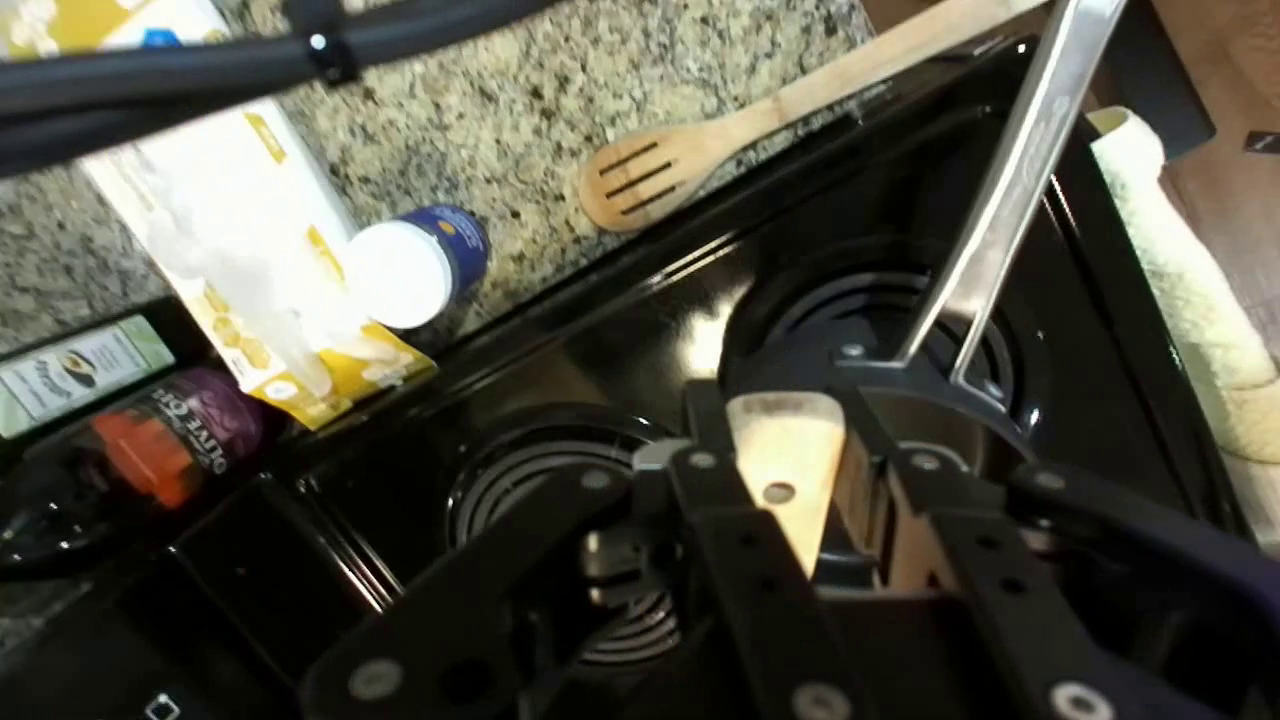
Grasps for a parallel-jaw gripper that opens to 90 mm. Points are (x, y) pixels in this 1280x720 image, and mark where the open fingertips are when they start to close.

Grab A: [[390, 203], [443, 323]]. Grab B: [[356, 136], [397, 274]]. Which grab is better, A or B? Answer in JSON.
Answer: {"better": "A", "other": "finger_hits_object"}

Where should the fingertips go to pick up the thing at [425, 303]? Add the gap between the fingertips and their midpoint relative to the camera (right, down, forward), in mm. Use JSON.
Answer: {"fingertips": [[378, 205], [453, 321]], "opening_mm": 86, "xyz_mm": [-147, -63, 472]}

